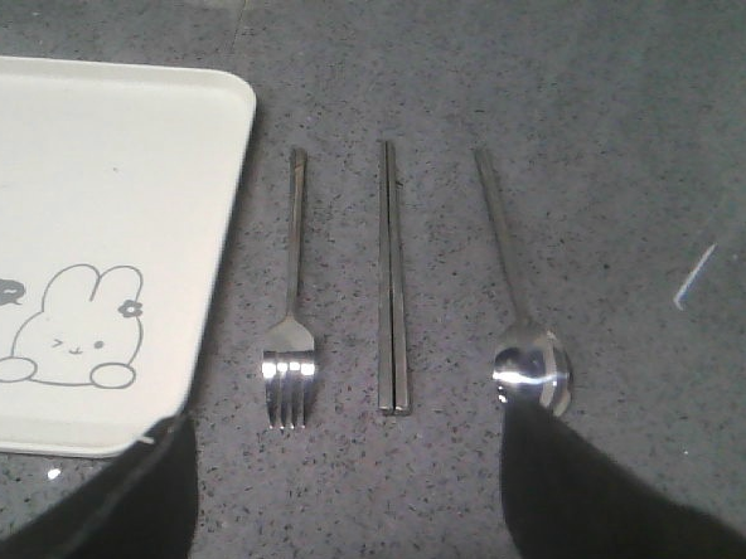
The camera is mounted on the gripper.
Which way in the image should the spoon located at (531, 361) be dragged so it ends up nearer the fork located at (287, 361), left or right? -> left
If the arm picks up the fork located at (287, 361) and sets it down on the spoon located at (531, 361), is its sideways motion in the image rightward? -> yes
